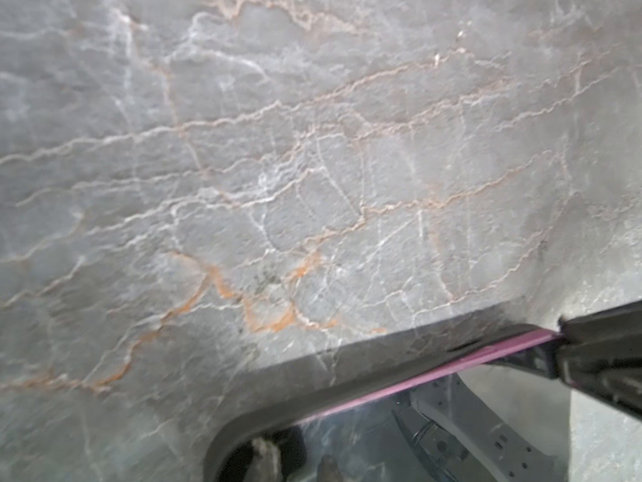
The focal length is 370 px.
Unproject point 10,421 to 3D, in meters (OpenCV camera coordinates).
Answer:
(-0.070, 0.038, 0.077)

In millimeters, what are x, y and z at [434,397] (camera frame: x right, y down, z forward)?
(38, 50, 129)

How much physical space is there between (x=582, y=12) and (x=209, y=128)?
0.187 m

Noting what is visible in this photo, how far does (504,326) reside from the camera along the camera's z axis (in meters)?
0.162

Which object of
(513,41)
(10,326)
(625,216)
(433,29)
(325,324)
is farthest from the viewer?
(625,216)

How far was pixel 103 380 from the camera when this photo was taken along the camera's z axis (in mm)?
87

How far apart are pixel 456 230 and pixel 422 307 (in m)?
0.031

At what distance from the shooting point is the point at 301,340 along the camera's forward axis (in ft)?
0.375

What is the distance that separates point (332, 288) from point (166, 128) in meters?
0.065

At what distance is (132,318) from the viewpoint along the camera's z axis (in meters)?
0.090

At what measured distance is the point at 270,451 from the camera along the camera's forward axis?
0.096 metres

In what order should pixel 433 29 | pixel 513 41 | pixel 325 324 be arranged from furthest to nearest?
pixel 513 41
pixel 433 29
pixel 325 324

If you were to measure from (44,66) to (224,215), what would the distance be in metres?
0.052

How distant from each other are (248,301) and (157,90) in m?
0.057

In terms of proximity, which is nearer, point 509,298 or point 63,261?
point 63,261

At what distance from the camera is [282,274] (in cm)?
11.1

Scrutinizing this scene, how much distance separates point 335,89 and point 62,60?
0.074 metres

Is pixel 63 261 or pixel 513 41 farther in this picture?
pixel 513 41

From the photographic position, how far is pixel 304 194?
115 millimetres

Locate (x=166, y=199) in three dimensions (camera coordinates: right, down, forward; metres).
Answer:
(-0.040, -0.010, 0.094)

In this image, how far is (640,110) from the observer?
0.710 feet

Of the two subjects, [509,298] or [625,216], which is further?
[625,216]

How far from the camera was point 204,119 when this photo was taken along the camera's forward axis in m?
0.099
